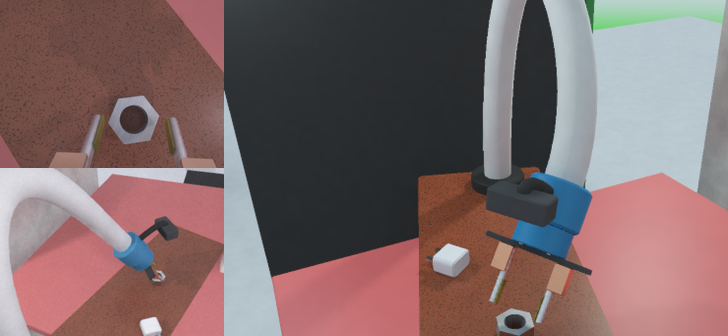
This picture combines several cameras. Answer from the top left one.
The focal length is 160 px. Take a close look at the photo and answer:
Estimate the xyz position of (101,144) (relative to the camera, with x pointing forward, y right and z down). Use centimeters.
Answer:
(15.5, -0.9, 5.7)

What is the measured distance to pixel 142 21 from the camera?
0.17 m

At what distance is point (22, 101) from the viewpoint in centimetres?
16.7

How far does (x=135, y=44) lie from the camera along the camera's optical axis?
0.556ft

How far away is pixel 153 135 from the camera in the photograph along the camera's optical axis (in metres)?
0.15

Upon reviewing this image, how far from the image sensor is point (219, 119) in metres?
0.15

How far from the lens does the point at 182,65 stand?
16.2cm

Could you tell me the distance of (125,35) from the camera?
0.17 m

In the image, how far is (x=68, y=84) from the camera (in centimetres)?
16.7

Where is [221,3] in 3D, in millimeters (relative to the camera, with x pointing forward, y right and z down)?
(172, 126, -93)

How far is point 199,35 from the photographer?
16.7cm
